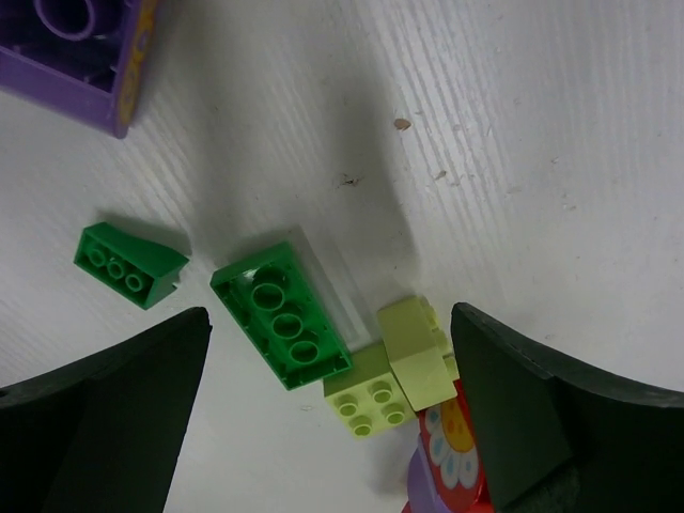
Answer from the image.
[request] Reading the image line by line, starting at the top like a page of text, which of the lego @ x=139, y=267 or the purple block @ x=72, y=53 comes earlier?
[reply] The purple block
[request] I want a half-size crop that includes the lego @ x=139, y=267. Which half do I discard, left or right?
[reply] Right
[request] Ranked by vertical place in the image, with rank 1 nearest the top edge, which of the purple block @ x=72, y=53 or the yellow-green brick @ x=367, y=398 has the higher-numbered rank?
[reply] The yellow-green brick
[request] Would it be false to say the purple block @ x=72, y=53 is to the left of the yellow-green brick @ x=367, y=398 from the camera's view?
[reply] No
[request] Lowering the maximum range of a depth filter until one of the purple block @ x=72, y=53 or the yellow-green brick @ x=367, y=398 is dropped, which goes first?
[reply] The yellow-green brick
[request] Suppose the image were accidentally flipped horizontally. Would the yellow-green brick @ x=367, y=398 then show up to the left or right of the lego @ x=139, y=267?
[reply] Left
